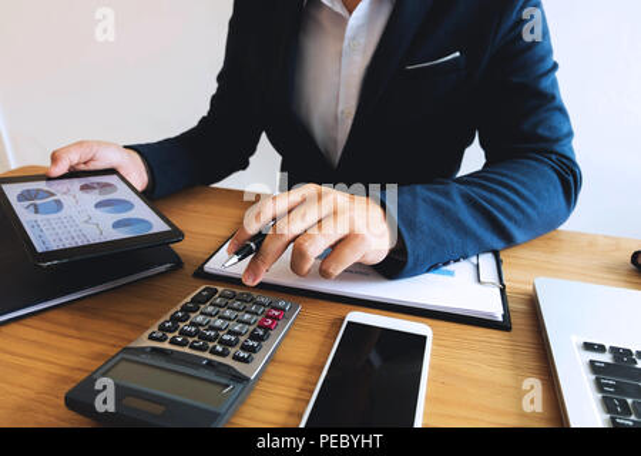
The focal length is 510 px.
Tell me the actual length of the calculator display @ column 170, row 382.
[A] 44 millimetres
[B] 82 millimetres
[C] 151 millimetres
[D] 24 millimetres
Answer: B
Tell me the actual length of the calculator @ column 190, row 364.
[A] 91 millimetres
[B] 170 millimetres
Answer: B
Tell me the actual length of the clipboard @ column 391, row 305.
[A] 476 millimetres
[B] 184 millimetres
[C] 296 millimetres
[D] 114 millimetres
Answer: C
